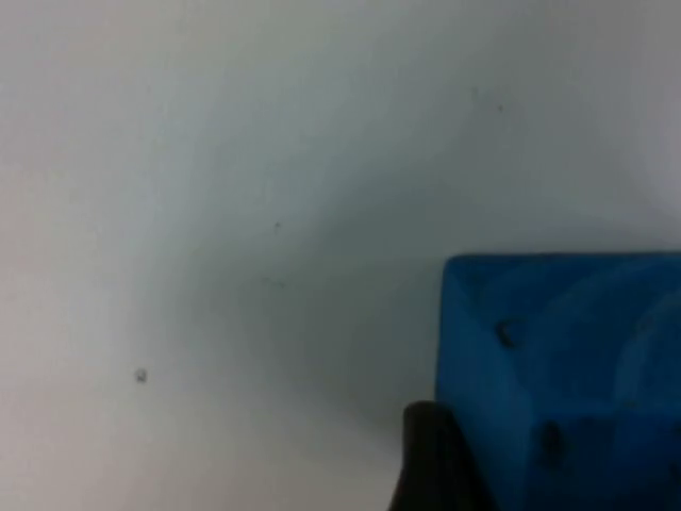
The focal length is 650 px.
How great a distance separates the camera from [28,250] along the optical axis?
0.112 meters

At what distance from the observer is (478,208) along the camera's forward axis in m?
0.114

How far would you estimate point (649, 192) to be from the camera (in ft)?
0.377

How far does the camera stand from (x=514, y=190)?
113mm

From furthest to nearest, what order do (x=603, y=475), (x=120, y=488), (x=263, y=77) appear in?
(x=120, y=488), (x=263, y=77), (x=603, y=475)

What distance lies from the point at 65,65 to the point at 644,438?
0.097 metres

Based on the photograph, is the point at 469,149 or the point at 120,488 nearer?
the point at 469,149

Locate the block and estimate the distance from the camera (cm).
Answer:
(569,374), 8.4 cm

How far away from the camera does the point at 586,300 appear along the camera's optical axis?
0.337 feet

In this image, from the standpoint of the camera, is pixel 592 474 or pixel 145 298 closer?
pixel 592 474

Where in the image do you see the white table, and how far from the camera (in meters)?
(213, 192), 0.110 meters

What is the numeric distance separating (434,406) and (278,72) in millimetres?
62

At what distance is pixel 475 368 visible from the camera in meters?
0.100

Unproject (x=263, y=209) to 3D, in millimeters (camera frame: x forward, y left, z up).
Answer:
(112, 13, 11)

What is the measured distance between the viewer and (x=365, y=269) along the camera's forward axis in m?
0.117

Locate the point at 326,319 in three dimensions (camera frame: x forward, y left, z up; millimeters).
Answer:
(120, 2, -9)

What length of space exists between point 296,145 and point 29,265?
0.166 ft

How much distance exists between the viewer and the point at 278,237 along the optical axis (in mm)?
114

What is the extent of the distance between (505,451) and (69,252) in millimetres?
78
